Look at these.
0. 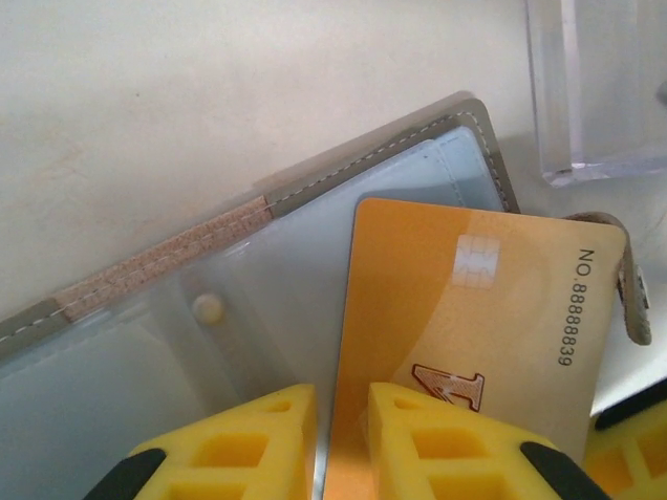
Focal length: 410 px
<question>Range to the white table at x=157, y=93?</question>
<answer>0.078 m.</answer>
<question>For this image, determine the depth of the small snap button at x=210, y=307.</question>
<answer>0.087 m.</answer>
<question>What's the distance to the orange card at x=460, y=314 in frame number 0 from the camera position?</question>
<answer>0.086 m.</answer>
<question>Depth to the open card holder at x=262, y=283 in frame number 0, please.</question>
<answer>0.090 m.</answer>
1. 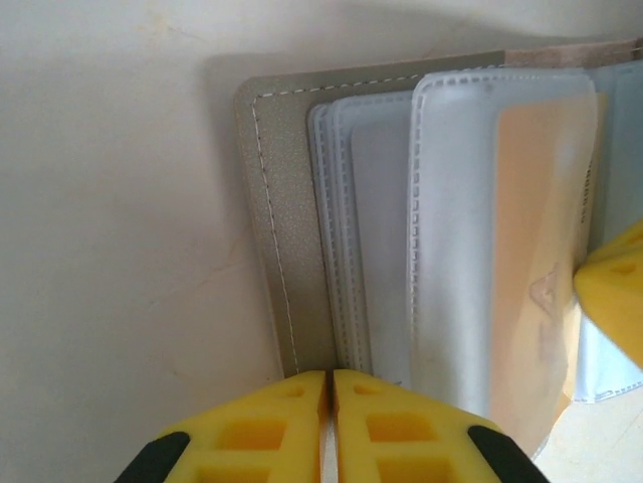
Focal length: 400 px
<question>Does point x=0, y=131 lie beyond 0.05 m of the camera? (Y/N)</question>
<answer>Y.</answer>
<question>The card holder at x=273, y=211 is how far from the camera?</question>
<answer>0.081 m.</answer>
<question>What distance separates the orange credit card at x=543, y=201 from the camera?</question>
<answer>0.080 m.</answer>
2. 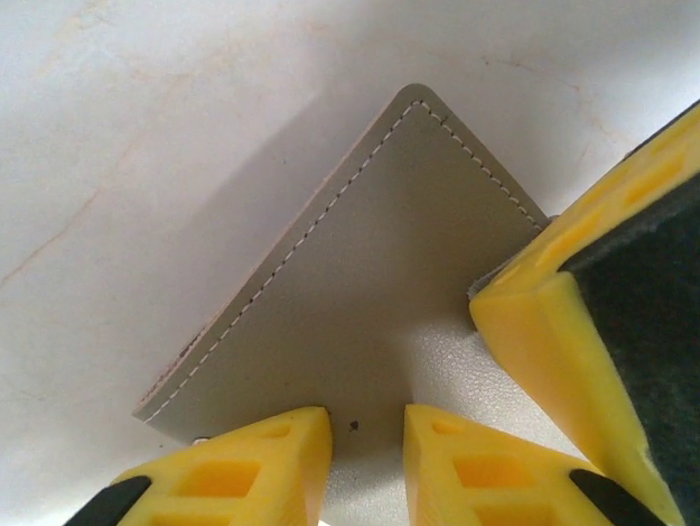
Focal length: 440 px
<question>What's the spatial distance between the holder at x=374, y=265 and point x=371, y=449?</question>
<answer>0.040 m.</answer>
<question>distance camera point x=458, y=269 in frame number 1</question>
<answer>0.077 m.</answer>
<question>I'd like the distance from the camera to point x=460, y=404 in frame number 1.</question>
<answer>0.085 m.</answer>
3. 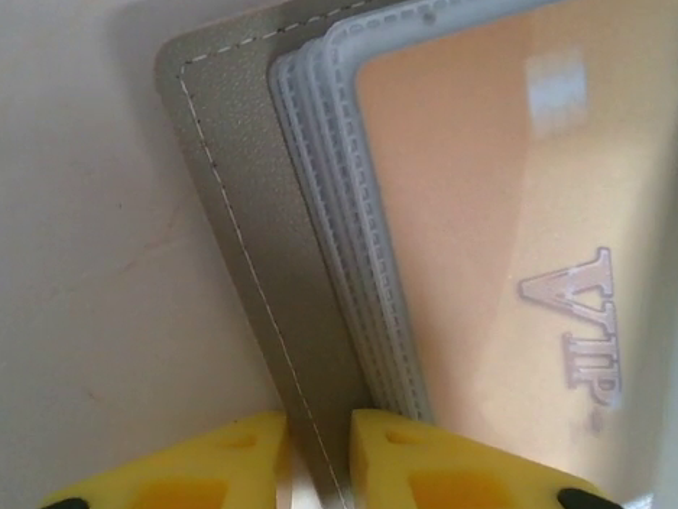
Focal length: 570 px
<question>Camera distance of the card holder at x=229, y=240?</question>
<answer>0.077 m.</answer>
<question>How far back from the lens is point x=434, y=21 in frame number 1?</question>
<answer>0.084 m.</answer>
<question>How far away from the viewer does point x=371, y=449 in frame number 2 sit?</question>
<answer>0.092 m.</answer>
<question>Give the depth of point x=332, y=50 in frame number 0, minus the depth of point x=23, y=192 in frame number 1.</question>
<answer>0.021 m.</answer>
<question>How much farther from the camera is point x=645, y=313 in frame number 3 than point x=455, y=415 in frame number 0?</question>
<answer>0.023 m.</answer>
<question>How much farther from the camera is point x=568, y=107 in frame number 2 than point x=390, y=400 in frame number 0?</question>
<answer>0.023 m.</answer>
